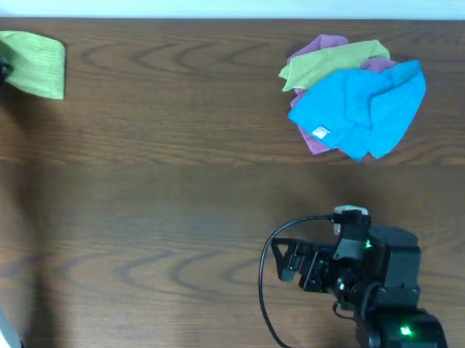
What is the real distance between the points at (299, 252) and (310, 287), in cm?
5.2
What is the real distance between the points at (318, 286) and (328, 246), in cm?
5.9
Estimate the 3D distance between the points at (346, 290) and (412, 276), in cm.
9.7
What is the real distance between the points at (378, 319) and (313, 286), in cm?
14.4
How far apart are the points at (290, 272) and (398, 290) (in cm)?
16.1
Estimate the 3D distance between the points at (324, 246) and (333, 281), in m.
0.054
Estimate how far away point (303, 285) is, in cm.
69.6
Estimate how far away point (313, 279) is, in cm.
69.5
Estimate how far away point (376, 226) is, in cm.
62.9
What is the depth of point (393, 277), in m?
0.576
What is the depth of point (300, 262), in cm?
70.3
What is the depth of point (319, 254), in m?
0.683
